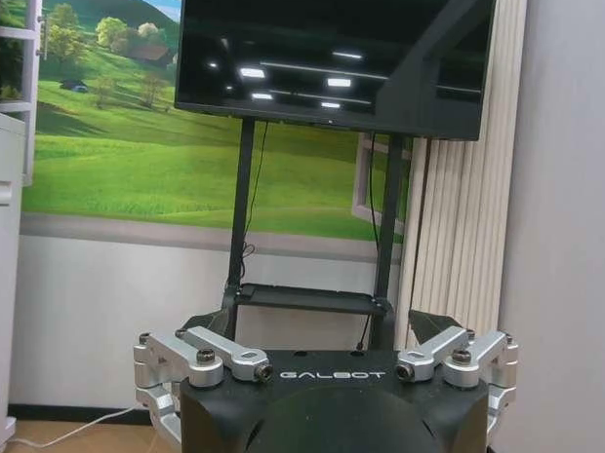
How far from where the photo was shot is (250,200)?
4.676 ft

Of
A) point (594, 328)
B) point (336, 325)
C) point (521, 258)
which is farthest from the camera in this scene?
point (336, 325)

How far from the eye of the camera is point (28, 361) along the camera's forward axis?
4.543 feet

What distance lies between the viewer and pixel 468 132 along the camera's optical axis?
1.223 meters

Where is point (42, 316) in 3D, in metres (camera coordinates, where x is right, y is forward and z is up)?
(-0.952, 1.379, -0.329)

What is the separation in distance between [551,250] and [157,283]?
53.07 inches

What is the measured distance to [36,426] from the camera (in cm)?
135.5

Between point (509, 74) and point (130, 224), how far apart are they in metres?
1.467

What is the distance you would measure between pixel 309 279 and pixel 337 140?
21.12 inches

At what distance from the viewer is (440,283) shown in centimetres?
136.3

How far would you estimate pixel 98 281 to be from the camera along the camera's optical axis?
139.1 centimetres

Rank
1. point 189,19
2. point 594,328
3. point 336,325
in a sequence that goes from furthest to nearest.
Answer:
1. point 336,325
2. point 189,19
3. point 594,328

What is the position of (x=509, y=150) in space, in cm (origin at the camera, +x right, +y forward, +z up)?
(74.1, 136.1, 27.2)

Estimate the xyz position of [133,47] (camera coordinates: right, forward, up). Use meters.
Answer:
(-0.604, 1.356, 0.642)

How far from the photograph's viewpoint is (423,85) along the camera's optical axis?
1.204 meters

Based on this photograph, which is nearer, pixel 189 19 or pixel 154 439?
pixel 189 19

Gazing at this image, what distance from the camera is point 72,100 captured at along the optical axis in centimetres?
134.5

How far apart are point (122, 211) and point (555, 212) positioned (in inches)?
57.68

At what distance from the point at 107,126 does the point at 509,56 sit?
145.5cm

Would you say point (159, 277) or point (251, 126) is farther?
point (159, 277)

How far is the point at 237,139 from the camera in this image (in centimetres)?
140.7

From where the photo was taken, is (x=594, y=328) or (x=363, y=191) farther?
(x=363, y=191)

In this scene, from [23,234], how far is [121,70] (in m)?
0.683
